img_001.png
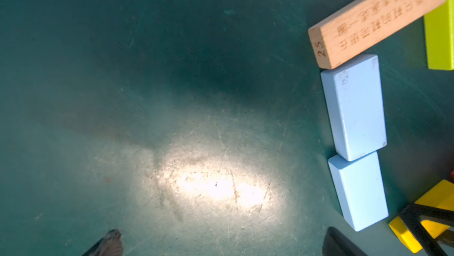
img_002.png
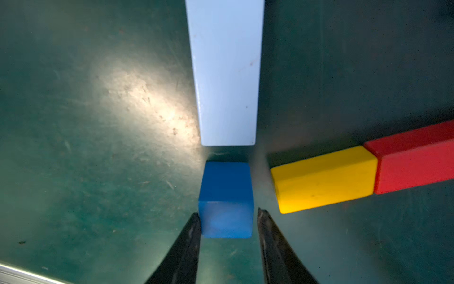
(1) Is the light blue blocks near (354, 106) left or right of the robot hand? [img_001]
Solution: Right.
